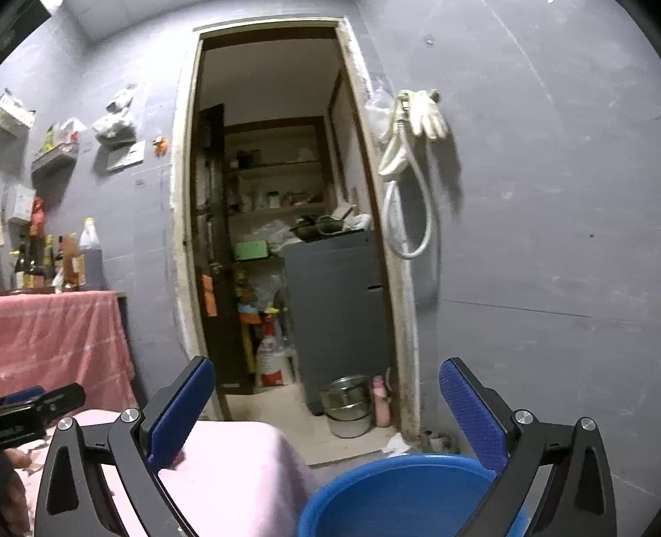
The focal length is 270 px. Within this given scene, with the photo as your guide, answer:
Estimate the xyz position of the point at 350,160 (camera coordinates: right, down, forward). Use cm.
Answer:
(14.1, -75.6, 177.6)

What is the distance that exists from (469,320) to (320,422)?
2.814ft

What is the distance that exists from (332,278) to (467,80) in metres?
0.97

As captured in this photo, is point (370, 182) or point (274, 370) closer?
point (370, 182)

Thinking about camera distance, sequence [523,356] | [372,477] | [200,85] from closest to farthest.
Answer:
[372,477]
[523,356]
[200,85]

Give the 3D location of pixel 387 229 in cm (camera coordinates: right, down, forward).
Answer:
(16.1, -11.1, 74.9)

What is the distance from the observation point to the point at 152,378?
71.6cm

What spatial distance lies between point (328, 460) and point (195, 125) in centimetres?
143.5

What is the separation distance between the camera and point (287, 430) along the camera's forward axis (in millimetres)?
1095

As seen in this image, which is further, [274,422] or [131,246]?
[274,422]

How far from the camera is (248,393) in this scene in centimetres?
153.4

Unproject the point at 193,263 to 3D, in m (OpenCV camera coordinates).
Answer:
(-0.463, -0.020, 0.831)

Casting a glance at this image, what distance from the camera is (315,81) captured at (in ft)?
5.42

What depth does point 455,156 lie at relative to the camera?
2.160 feet

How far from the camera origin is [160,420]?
0.200 ft

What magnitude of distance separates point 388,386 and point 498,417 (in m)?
1.11

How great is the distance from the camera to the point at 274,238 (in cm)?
199.3

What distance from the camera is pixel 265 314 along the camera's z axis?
179.3 centimetres

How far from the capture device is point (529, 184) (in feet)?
1.40

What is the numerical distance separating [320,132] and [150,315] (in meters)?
2.00

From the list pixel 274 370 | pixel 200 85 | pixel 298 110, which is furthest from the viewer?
pixel 298 110

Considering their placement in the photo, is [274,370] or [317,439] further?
[274,370]

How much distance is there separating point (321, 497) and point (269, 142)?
95.36 inches
